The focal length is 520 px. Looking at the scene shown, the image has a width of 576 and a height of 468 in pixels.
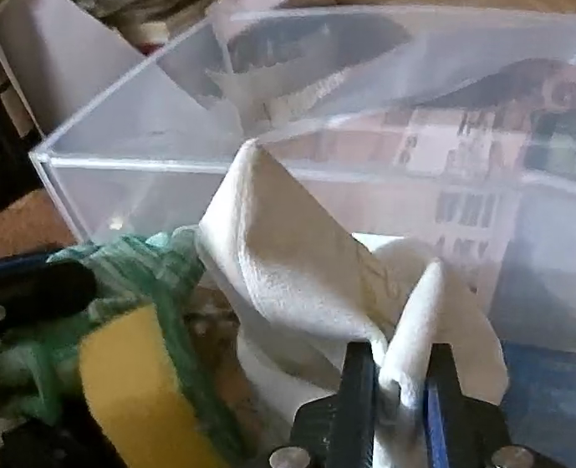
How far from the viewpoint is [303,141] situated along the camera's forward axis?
312mm

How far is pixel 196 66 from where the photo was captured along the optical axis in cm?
30.1

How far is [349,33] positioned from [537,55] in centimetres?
10.6

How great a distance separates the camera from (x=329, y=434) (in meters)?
0.086

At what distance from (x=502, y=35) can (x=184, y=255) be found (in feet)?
0.621

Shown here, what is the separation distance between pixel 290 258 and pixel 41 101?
0.323 m

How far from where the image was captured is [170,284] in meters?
0.175

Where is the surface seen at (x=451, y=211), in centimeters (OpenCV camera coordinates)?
(4.6, -0.6, 13.9)

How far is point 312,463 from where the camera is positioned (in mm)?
79

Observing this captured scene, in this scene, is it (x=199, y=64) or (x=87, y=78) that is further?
(x=87, y=78)

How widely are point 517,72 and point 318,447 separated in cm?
23.7

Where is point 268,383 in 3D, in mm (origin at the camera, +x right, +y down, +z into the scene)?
(-6, 41, 139)

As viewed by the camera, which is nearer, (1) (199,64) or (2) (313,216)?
(2) (313,216)

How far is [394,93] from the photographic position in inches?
12.02

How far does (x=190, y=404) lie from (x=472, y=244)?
0.091 m

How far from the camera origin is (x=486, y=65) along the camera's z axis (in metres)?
0.254

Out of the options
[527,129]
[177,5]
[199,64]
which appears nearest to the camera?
[527,129]

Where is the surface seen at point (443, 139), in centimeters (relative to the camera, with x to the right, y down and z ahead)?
(8.7, -5.5, 28.1)

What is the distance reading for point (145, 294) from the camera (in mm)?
164

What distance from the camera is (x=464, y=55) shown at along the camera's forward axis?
255mm

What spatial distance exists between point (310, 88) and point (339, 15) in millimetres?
65

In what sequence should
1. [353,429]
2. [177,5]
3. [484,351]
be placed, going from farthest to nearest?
[177,5] → [484,351] → [353,429]
